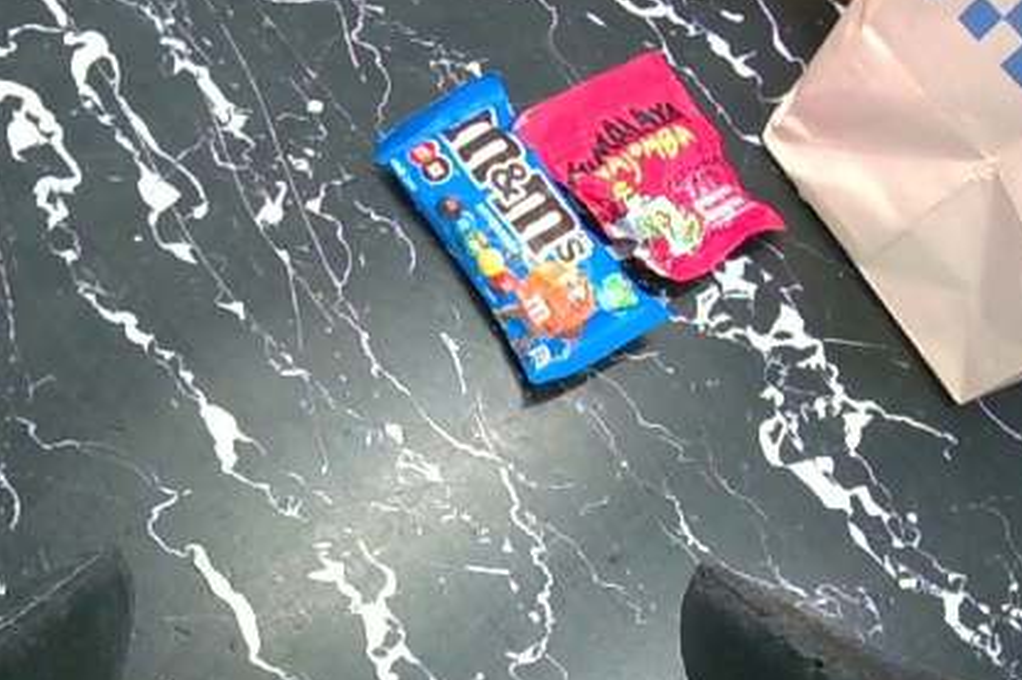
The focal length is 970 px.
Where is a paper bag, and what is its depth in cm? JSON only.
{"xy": [1001, 126], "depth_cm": 35.2}
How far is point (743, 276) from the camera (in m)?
0.427
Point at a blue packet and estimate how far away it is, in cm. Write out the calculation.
Position in the image: (541, 271)
Endpoints: (433, 105), (605, 356)
Size in the image = sqrt((605 - 433)**2 + (356 - 105)**2) = 304 px
Physical size ~ 13.3 cm
Depth = focal length * physical size / size in the image = 970 * 13.3 / 304 = 42.4 cm
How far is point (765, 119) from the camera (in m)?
0.451
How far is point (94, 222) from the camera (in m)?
0.398
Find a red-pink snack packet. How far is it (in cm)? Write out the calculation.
Position in the image: (630, 143)
Endpoints: (584, 85), (715, 266)
Size in the image = sqrt((715 - 584)**2 + (266 - 85)**2) = 223 px
Physical size ~ 10.2 cm
Depth = focal length * physical size / size in the image = 970 * 10.2 / 223 = 44.4 cm
